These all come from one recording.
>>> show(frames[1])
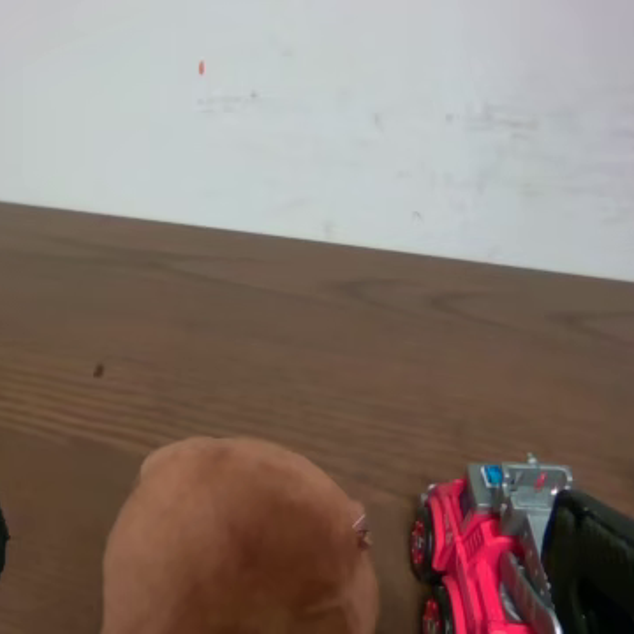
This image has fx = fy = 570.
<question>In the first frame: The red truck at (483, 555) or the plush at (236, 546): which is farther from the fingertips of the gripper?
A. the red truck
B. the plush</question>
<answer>A</answer>
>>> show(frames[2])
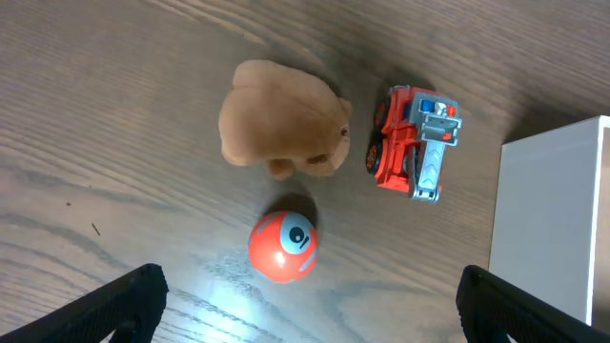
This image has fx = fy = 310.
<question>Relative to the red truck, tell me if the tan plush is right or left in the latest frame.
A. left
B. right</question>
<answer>A</answer>
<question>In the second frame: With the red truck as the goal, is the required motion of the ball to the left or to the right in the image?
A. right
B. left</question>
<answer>A</answer>
